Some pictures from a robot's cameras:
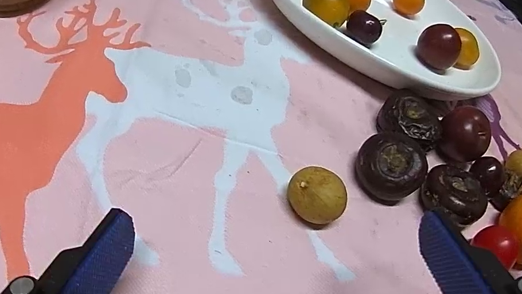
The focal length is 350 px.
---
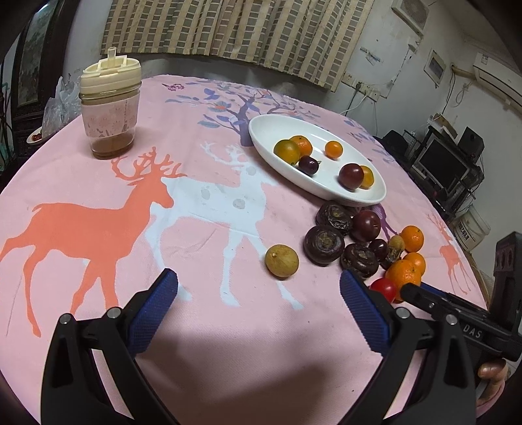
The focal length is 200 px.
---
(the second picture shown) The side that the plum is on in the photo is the right.
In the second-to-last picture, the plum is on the right.
